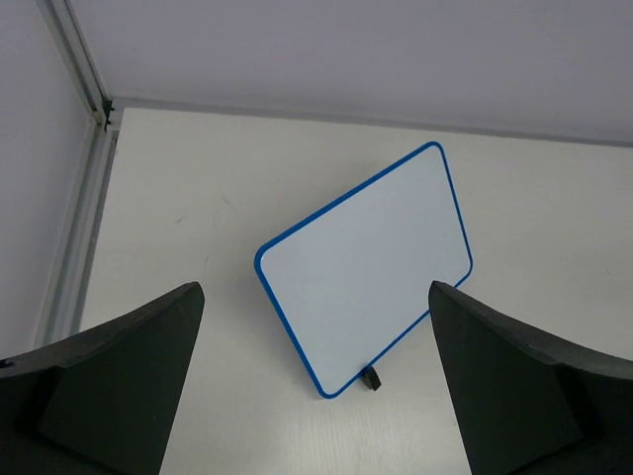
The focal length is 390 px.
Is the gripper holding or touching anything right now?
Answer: No, the gripper isn't holding anything.
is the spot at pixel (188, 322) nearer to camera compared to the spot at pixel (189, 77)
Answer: yes
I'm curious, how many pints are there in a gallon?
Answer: 8 pints
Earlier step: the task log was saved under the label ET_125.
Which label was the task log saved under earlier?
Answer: ET_125
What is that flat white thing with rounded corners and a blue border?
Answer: A small whiteboard
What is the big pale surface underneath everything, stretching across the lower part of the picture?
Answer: Table
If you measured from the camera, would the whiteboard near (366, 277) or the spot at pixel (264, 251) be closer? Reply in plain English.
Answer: Pretty sure it's the spot at pixel (264, 251).
